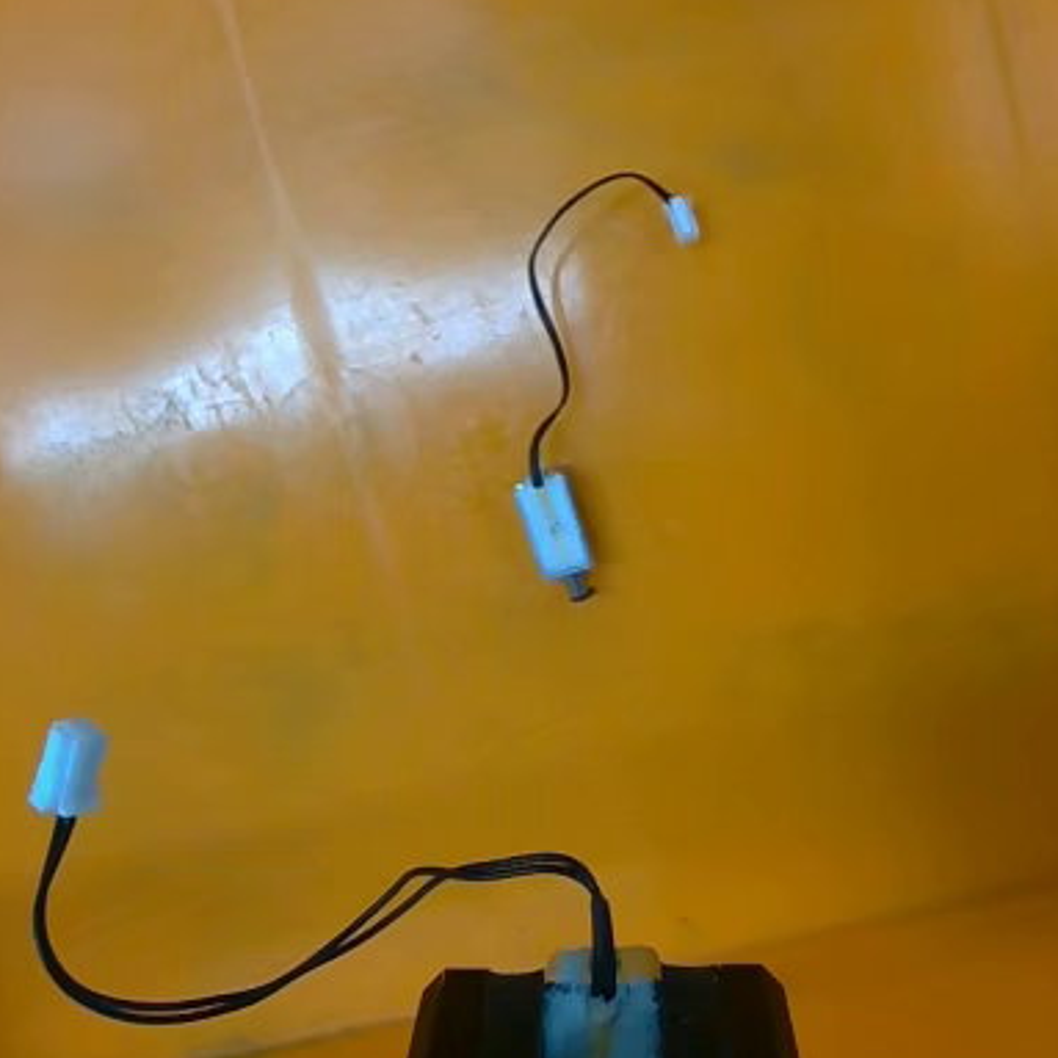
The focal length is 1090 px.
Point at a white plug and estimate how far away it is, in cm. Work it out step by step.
Pixel: (64, 769)
Edge pixels: (38, 765), (101, 772)
Span in pixels = √((101 − 38)² + (772 − 765)²) = 63 px
True span ≈ 1.5 cm
Distance from the camera = focal length × true span / span in pixels = 1090 × 1.5 / 63 = 26.0 cm
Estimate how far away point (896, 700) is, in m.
0.235
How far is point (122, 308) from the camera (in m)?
0.236
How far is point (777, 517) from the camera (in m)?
0.231
